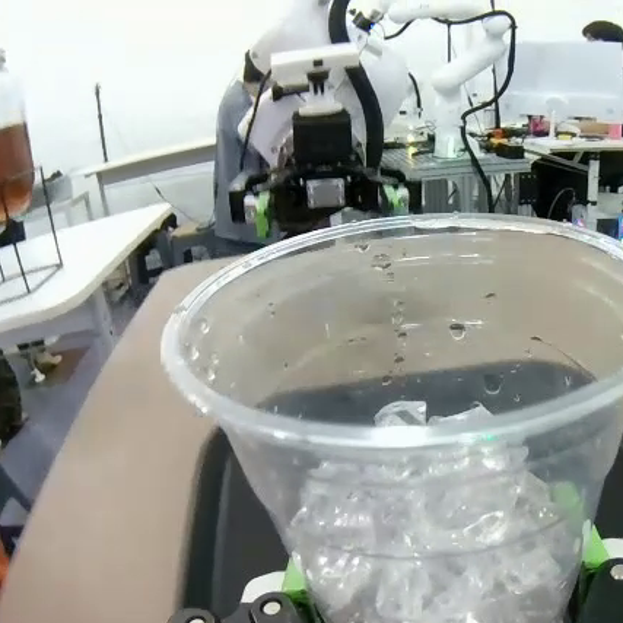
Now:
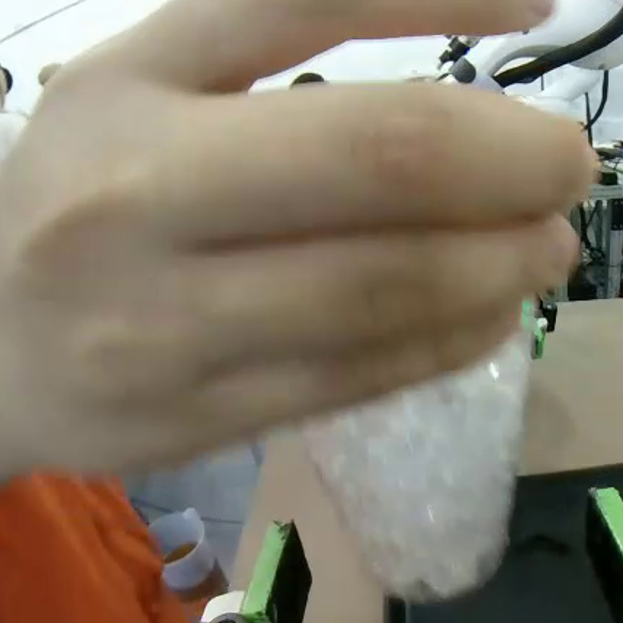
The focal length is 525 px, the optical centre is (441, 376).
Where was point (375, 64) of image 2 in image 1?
hidden
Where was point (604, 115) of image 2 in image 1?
[511, 89]
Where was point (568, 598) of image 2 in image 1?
hidden
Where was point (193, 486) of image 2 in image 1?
hidden
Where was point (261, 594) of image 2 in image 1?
on the gripper
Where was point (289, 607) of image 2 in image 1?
on the gripper
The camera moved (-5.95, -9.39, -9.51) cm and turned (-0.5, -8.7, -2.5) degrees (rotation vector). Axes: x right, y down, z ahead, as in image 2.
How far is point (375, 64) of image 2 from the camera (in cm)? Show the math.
In image 1: hidden, so can't triangulate
Depth by eye ≈ 318.1 cm
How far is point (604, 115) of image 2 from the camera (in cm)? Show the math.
In image 1: (511, 89)
Lens distortion: too large to triangulate
Depth by eye ≈ 213.0 cm
